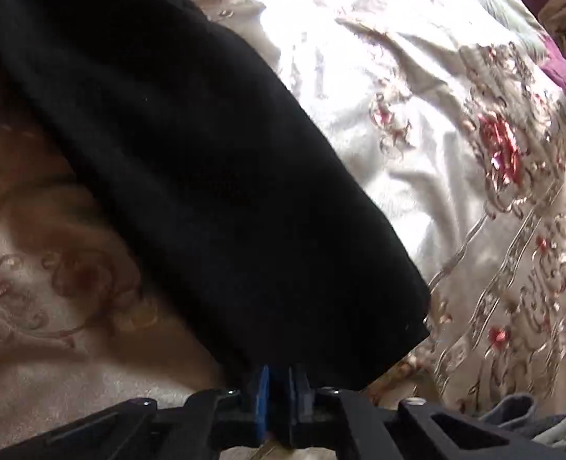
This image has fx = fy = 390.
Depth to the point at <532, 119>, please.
About 41.0 cm from the camera.

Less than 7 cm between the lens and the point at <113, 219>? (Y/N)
N

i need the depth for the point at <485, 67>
The camera is 40.0 cm from the point at <485, 67>.

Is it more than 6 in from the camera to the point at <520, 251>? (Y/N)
Y

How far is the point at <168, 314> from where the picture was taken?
Estimated at 17.3 cm.

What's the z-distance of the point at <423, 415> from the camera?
That's 7.5 cm.

